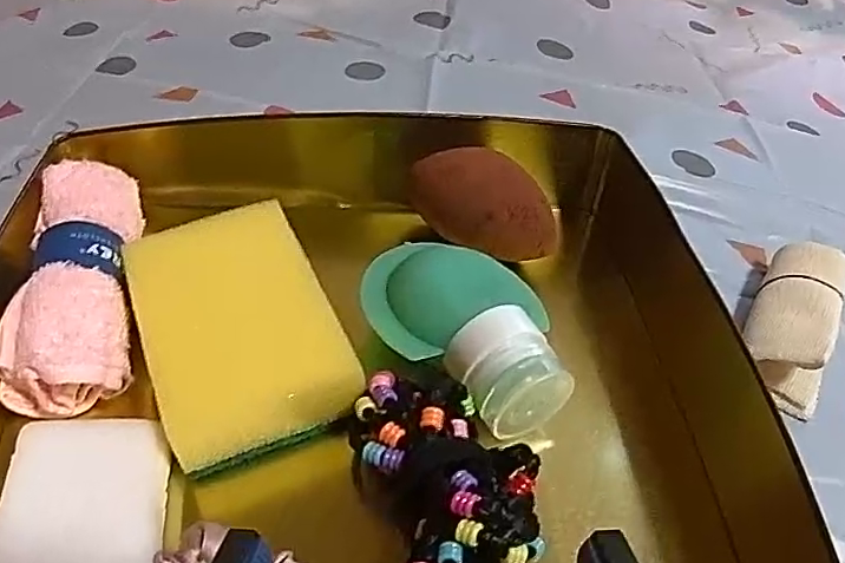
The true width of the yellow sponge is 0.07 m.
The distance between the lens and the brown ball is 0.31 m.
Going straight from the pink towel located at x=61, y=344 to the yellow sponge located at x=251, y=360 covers 0.07 m.
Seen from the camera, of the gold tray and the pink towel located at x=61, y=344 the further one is the gold tray.
